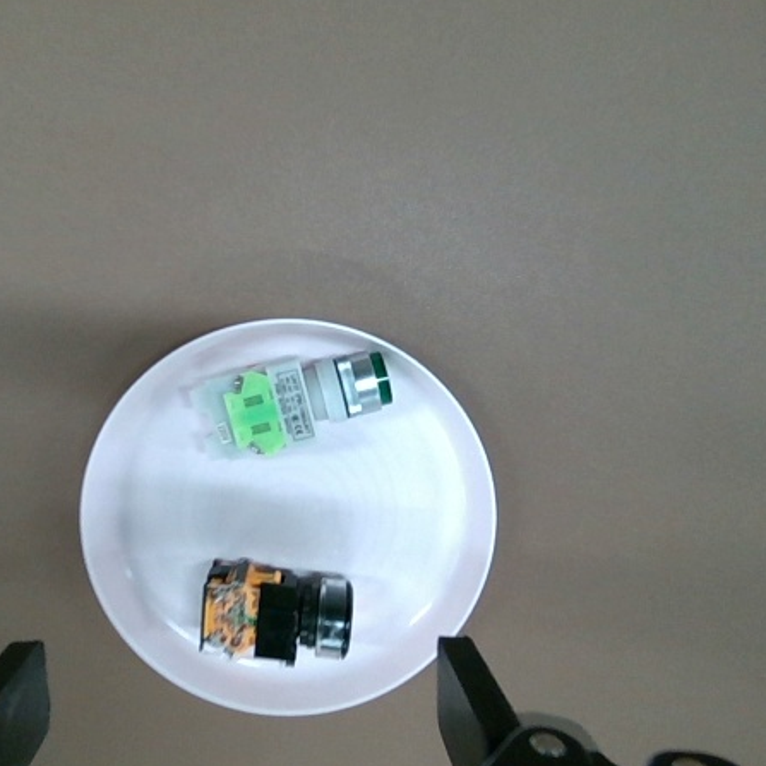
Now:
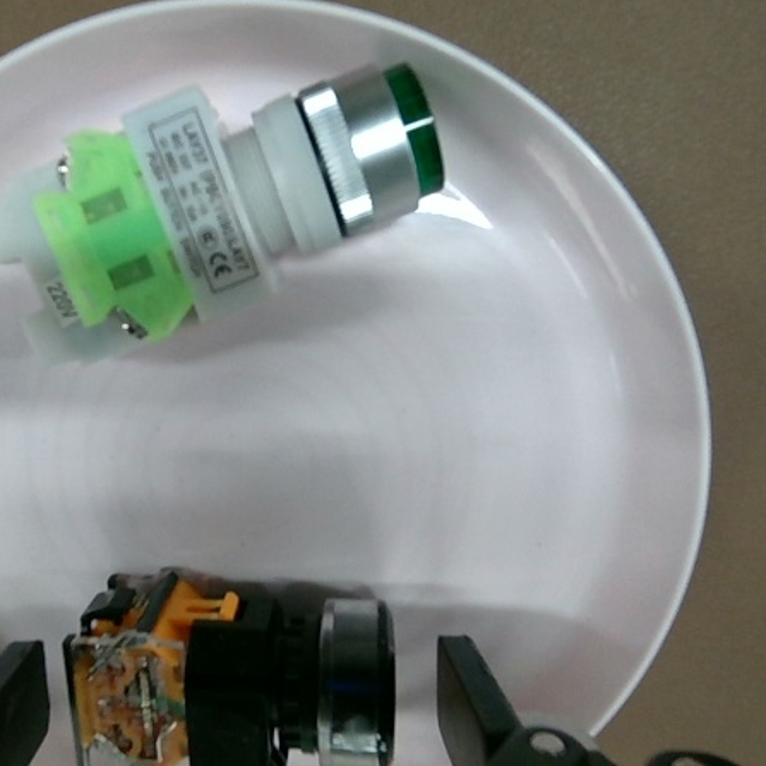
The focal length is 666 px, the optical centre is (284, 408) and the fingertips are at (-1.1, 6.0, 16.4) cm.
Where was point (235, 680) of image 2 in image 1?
[281, 608]
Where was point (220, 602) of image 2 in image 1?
[272, 575]
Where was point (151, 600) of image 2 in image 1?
[238, 571]
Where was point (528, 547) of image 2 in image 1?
[418, 562]
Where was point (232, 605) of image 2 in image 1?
[278, 576]
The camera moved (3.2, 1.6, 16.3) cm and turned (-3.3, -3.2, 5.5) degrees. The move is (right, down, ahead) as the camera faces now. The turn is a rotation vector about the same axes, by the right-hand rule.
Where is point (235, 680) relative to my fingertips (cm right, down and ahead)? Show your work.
In image 1: (281, 608)
Lens distortion: small
Without the rotation = (281, 608) rotated by (3.3, 3.2, -5.5) degrees = (335, 565)
Disparity in y = 565 − 680 = -115 px
Pixels from centre = 565 − 408 = 157 px
Depth = (focal length × move down − pixels from centre × move ahead) / disparity = (666 × 1.6 − 157 × 16.3) / (-115) = (1065.6 − 2559.1) / (-115) = -1493.5 / (-115) = 13.0 cm
Right of the camera = (x − centre x) × depth / focal length = (235 − 284) × 13.0 / 666 = -1.0 cm
Down from the camera = (y − centre y) × depth / focal length = (680 − 408) × 13.0 / 666 = 5.3 cm
Offset = (right, down, depth) − fingertips = (-1.0, 5.3, 13.0) − (-1.1, 6.0, 16.4) = (0.1, -0.7, -3.4) cm
Between the fingers? maybe
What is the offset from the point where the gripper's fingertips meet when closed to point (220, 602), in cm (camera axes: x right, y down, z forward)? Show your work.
In image 1: (272, 575)
Lens distortion: small
Without the rotation = (272, 575) rotated by (3.3, 3.2, -5.5) degrees = (323, 534)
Disparity in x = 323 − 220 = 103 px
Pixels from centre = 323 − 284 = 39 px
Depth = (focal length × move right − pixels from centre × move ahead) / disparity = (666 × 3.2 − 39 × 16.3) / 103 = (2131.2 − 635.7) / 103 = 1495.5 / 103 = 14.5 cm
Right of the camera = (x − centre x) × depth / focal length = (220 − 284) × 14.5 / 666 = -1.4 cm
Down from the camera = (y − centre y) × depth / focal length = (602 − 408) × 14.5 / 666 = 4.2 cm
Offset = (right, down, depth) − fingertips = (-1.4, 4.2, 14.5) − (-1.1, 6.0, 16.4) = (-0.3, -1.8, -1.9) cm
Between the fingers? no
